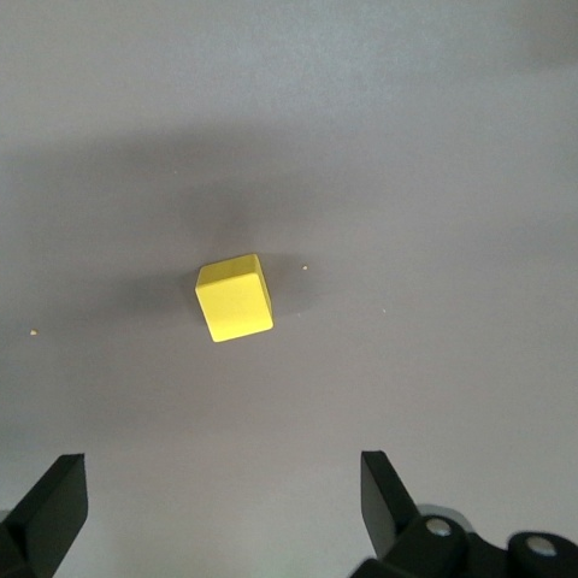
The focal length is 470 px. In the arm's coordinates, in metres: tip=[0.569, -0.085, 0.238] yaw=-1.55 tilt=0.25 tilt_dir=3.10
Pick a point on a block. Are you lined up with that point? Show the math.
Block: pixel (236, 300)
Going straight down, the gripper lands at: (241, 275)
Gap right in the picture ≈ -0.004 m
Gap up in the picture ≈ -0.019 m
Picture right, in the arm's axes = (cos(yaw), sin(yaw)) = (cos(-1.55), sin(-1.55)) = (0.021, -1.000)
Picture up, in the arm's axes = (-sin(yaw), cos(yaw)) = (1.000, 0.021)
Move = gap right · picture right + gap up · picture up = -0.004 · (0.021, -1.000) + (-0.019) · (1.000, 0.021) = (-0.019, 0.004) m
Target = tip + move = (0.569, -0.085) + (-0.019, 0.004) = (0.550, -0.081) m
Length of the move = √((-0.019)² + 0.004²) = 0.019 m
Lined up (within 0.02 m)? 0.019 < 0.02, so yes
